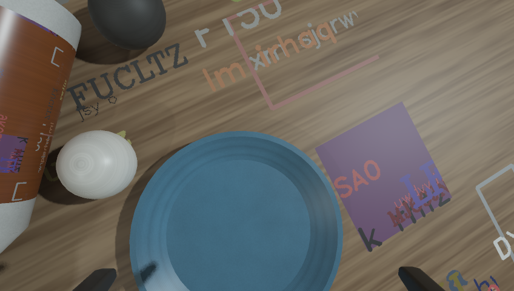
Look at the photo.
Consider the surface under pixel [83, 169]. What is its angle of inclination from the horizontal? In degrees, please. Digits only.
9
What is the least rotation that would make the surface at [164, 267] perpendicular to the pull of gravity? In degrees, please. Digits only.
37
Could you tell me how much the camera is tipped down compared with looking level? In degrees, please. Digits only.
81
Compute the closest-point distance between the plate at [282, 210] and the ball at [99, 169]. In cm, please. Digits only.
1
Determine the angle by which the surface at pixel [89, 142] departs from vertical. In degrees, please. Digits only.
53
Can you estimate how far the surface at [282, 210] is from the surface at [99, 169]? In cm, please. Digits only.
11
